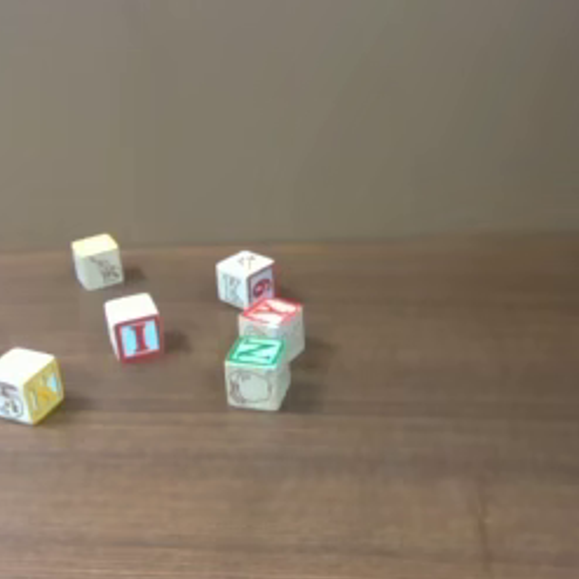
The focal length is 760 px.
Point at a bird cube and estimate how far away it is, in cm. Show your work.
Pixel: (22, 378)
Edge pixels: (15, 351), (33, 423)
Apparent size = √((33 - 15)² + (423 - 351)²) = 74 px
True size ≈ 4.3 cm
Depth = focal length · true size / apparent size = 760 · 4.3 / 74 = 44.2 cm
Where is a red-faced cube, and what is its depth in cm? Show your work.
Pixel: (137, 331)
Edge pixels: (128, 296), (141, 360)
Apparent size = √((141 - 128)² + (360 - 296)²) = 65 px
True size ≈ 4.2 cm
Depth = focal length · true size / apparent size = 760 · 4.2 / 65 = 49.1 cm
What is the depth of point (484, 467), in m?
0.37
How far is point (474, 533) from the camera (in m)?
0.33
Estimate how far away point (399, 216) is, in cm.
61.9
